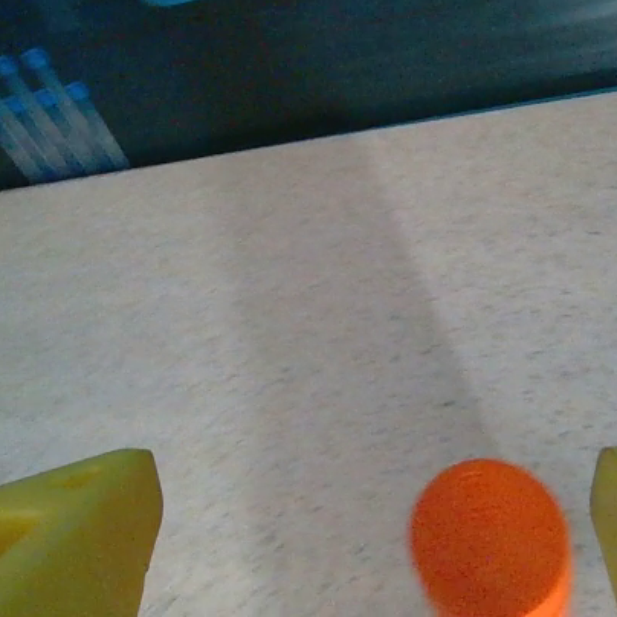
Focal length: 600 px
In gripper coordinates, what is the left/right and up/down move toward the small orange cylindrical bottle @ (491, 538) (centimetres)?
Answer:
3.7 cm right, 8.7 cm down
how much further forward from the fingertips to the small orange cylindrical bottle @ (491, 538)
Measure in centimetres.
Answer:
~5.9 cm
